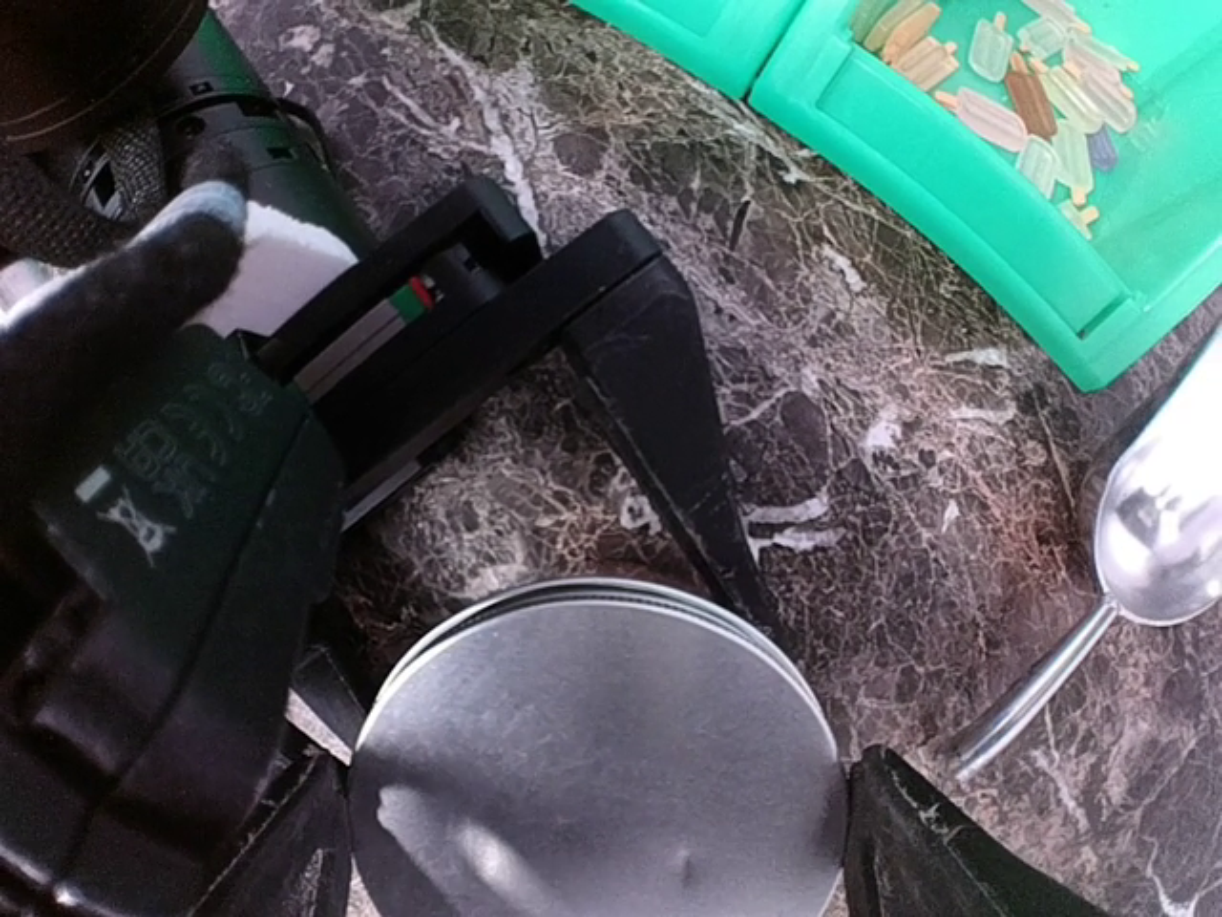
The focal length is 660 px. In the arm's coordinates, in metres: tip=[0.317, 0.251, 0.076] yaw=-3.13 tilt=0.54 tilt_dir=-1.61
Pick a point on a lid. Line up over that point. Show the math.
Lid: pixel (592, 746)
Going straight down, the gripper lands at: (595, 792)
Gap right in the image ≈ 0.000 m
Gap up in the image ≈ 0.009 m
Image right, in the arm's axes = (cos(yaw), sin(yaw)) = (cos(-3.13), sin(-3.13)) = (-1.000, -0.012)
Image up, in the arm's axes = (-sin(yaw), cos(yaw)) = (0.012, -1.000)
Move = gap right × image right + gap up × image up = 0.000 × (-1.000, -0.012) + 0.009 × (0.012, -1.000) = (0.000, -0.009) m
New position = tip + move = (0.317, 0.251) + (0.000, -0.009) = (0.317, 0.242) m
Length of the move = √(0.000² + (-0.009)²) = 0.009 m
Lined up before moving (within 0.02 m)? 0.009 < 0.02, so yes
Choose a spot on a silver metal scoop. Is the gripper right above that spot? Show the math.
Silver metal scoop: pixel (1159, 507)
Going straight down, the gripper lands at: (595, 792)
Gap right in the image ≈ 0.169 m
Gap up in the image ≈ 0.042 m
Image right, in the arm's axes = (cos(yaw), sin(yaw)) = (cos(-3.13), sin(-3.13)) = (-1.000, -0.012)
Image up, in the arm's axes = (-sin(yaw), cos(yaw)) = (0.012, -1.000)
Move = gap right × image right + gap up × image up = 0.169 × (-1.000, -0.012) + 0.042 × (0.012, -1.000) = (-0.168, -0.044) m
New position = tip + move = (0.317, 0.251) + (-0.168, -0.044) = (0.149, 0.207) m
Length of the move = √((-0.168)² + (-0.044)²) = 0.174 m
Lined up (within 0.02 m)? 0.174 ≥ 0.02, so no
